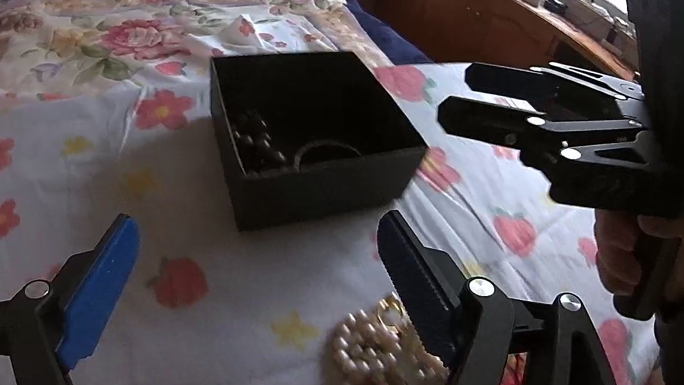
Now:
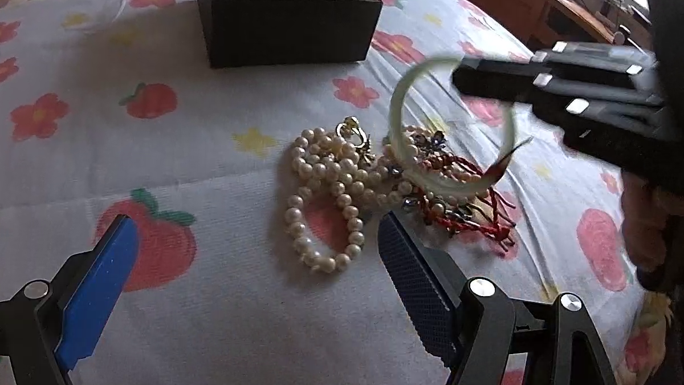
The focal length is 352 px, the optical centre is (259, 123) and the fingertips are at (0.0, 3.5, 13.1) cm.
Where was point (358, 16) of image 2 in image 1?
[399, 169]
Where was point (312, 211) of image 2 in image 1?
out of view
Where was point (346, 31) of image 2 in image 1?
[386, 183]
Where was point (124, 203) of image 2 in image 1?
out of view
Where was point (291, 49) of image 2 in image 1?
[326, 207]
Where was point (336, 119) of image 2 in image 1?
[376, 293]
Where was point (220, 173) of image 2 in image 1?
[263, 374]
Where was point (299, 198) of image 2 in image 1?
out of view
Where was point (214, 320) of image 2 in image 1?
out of view
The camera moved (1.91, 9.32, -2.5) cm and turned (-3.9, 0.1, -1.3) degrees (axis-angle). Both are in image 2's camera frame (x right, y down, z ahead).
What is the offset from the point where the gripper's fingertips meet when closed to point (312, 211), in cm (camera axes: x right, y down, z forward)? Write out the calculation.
In image 1: out of view, so can't triangulate
Estimated depth ≈ 17.1 cm
Right of the camera = (x − centre x) × depth ÷ focal length = (312 − 259) × 17.1 ÷ 352 = 2.6 cm
Down from the camera = (y − centre y) × depth ÷ focal length = (211 − 123) × 17.1 ÷ 352 = 4.3 cm
Offset = (right, down, depth) − fingertips = (2.6, 4.3, 17.1) − (0.0, 3.5, 13.1) = (2.6, 0.8, 4.0) cm
Between the fingers? no
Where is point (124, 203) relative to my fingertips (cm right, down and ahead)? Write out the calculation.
In image 1: out of view, so can't triangulate
Estimated depth ≈ 16.1 cm
Right of the camera ≈ -6.6 cm
Down from the camera ≈ 3.9 cm
Offset = (right, down, depth) − fingertips = (-6.6, 3.9, 16.1) − (0.0, 3.5, 13.1) = (-6.6, 0.4, 3.0) cm
Between the fingers? no
